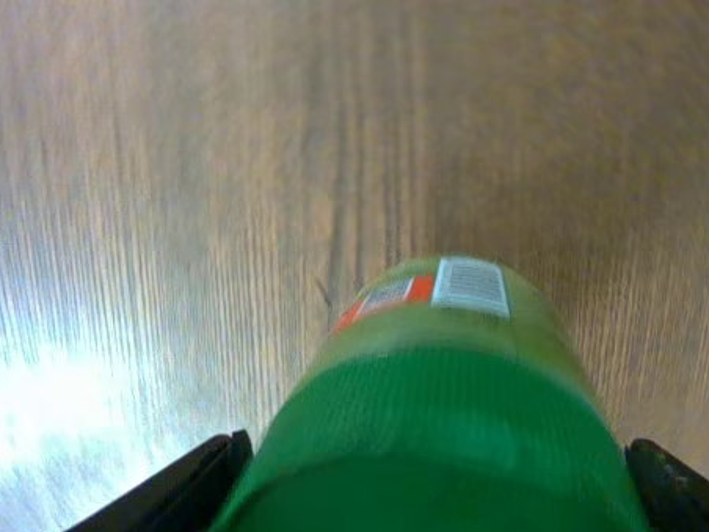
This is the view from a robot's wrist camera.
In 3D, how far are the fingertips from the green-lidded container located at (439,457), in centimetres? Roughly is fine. Roughly 3 centimetres
